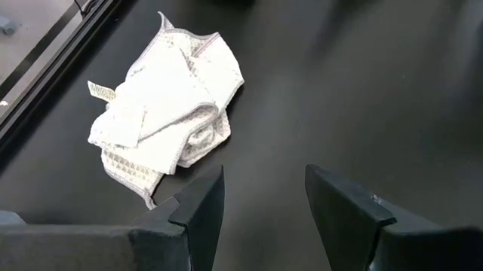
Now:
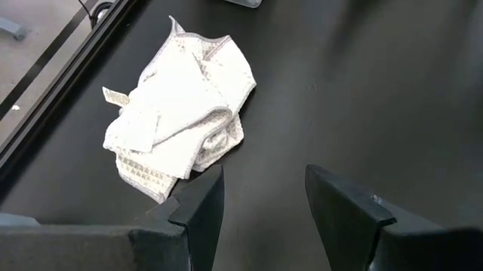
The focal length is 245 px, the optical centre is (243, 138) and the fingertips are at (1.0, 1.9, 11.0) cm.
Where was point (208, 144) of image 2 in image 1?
[193, 140]
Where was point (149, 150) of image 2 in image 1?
[134, 145]
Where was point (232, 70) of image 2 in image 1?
[220, 67]
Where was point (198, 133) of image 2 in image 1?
[184, 129]
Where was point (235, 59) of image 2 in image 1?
[224, 56]
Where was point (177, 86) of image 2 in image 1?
[164, 82]
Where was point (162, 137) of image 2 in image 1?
[148, 132]
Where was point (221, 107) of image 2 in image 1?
[208, 103]
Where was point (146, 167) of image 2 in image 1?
[131, 162]
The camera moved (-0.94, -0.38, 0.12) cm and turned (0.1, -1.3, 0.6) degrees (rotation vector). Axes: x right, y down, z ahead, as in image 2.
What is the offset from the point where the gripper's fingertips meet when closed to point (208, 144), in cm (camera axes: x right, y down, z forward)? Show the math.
Same point in image 1: (193, 140)
Lens distortion: small
Corrected for the turn = (193, 140) rotated by (-0.1, 1.3, -0.6) degrees = (199, 141)
Parallax in x = 199 - 208 = -9 px, too small to triangulate
Depth by eye ≈ 25.9 cm
Right of the camera = (x - centre x) * depth / focal length = (208 - 243) * 25.9 / 245 = -3.7 cm
Down from the camera = (y - centre y) * depth / focal length = (144 - 138) * 25.9 / 245 = 0.6 cm
Offset = (right, down, depth) - fingertips = (-3.7, 0.6, 25.9) - (1.0, 1.9, 11.0) = (-4.7, -1.3, 14.9) cm
Between the fingers? no
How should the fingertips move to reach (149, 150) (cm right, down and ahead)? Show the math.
Same point in image 1: (134, 145)
Lens distortion: small
Corrected for the turn = (134, 145) rotated by (-0.1, 1.3, -0.6) degrees = (141, 146)
Parallax in x = 141 - 149 = -8 px, too small to triangulate
Depth by eye ≈ 26.5 cm
Right of the camera ≈ -10.3 cm
Down from the camera ≈ 1.4 cm
Offset = (right, down, depth) - fingertips = (-10.3, 1.4, 26.5) - (1.0, 1.9, 11.0) = (-11.3, -0.5, 15.5) cm
Between the fingers? no
